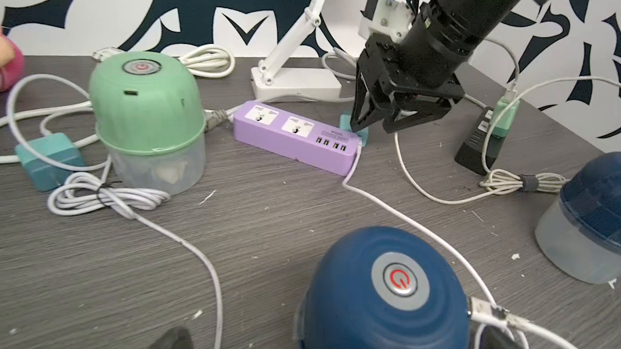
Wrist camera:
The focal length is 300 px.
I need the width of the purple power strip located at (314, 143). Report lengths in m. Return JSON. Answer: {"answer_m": 0.055}
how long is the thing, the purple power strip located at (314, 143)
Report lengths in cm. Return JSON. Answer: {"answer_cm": 15.8}
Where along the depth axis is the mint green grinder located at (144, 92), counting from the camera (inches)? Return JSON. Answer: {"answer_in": 9.4}
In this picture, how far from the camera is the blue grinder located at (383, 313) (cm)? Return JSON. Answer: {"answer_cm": 13.9}
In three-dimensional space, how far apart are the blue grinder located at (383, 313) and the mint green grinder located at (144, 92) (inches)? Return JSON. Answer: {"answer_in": 9.1}
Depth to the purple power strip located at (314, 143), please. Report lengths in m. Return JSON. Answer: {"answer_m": 0.363}
